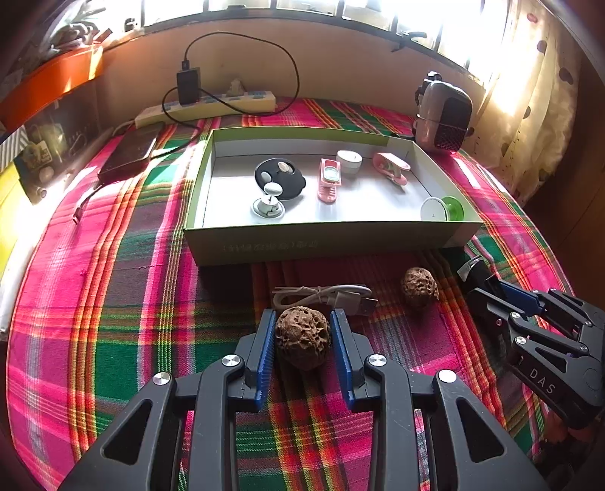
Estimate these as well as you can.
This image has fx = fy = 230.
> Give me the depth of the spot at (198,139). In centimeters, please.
About 26 centimeters
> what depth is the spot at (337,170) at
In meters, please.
About 0.19 meters
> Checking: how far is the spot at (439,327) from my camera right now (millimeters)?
About 138 millimeters
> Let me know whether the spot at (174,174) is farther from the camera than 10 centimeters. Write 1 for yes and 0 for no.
1
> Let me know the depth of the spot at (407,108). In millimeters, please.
About 481 millimeters
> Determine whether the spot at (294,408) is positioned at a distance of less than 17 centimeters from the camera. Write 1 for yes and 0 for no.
1
